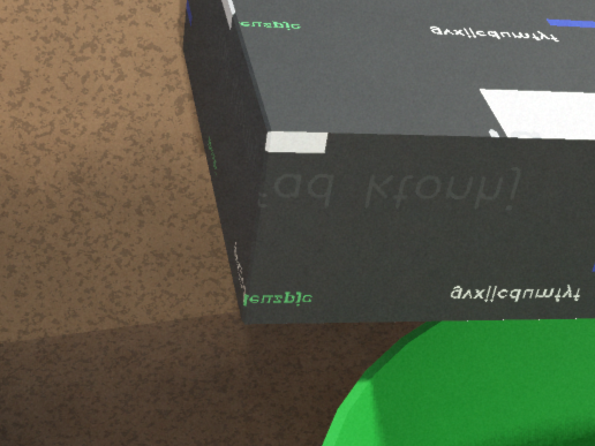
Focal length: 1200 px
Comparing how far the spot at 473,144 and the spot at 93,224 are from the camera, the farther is the spot at 93,224.
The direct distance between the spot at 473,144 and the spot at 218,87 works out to 91 millimeters.
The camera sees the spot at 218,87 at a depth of 349 millimeters.
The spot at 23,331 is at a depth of 532 millimeters.
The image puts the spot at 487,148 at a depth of 291 millimeters.
